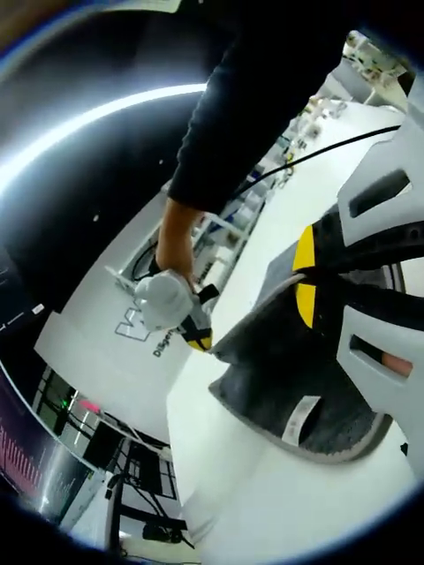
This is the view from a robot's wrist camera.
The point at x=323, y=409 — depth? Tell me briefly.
Depth: 0.11 meters.
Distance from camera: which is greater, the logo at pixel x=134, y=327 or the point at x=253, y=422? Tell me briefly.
The logo at pixel x=134, y=327 is farther.
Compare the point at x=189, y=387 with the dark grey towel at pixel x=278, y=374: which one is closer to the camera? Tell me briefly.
That would be the dark grey towel at pixel x=278, y=374.
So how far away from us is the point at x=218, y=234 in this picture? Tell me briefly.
The depth is 3.41 meters.
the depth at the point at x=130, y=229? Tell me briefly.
It's 3.02 meters away.
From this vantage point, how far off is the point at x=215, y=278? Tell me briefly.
The point at x=215, y=278 sits about 2.66 meters away.
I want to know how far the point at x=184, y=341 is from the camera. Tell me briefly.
The point at x=184, y=341 sits about 2.58 meters away.
